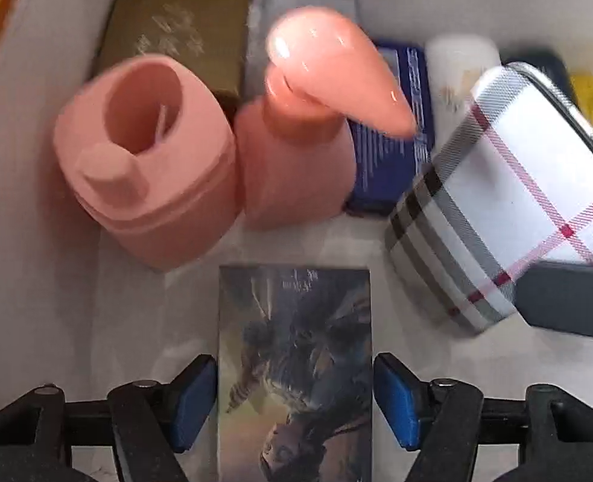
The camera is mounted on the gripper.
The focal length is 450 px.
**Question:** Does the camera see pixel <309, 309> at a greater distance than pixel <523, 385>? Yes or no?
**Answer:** no

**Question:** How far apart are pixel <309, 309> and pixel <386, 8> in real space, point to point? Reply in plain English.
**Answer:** approx 12.9 cm

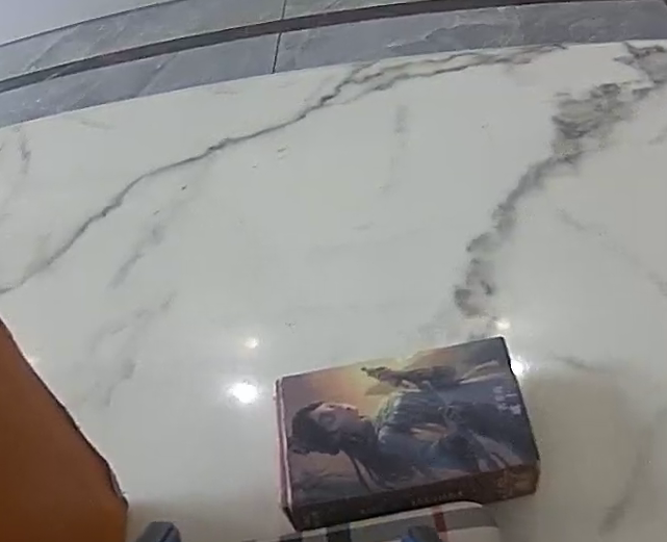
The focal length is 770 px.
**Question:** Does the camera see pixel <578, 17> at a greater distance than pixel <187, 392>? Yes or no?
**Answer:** yes

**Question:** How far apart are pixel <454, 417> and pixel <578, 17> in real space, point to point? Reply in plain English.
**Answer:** approx 124.0 cm

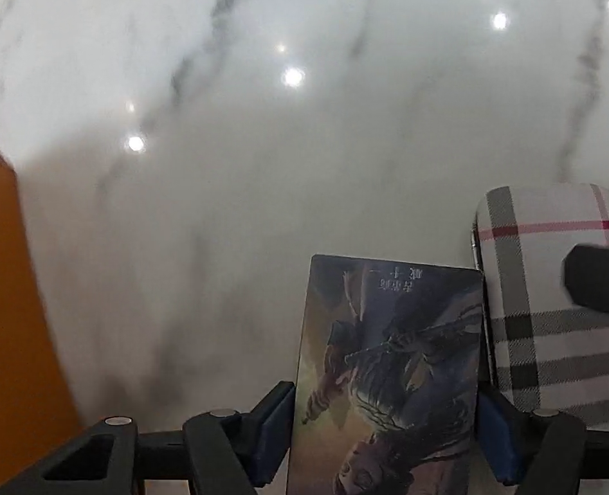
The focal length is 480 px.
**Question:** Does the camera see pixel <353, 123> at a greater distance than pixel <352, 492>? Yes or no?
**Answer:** yes

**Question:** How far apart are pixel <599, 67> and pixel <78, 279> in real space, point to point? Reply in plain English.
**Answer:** approx 25.8 cm

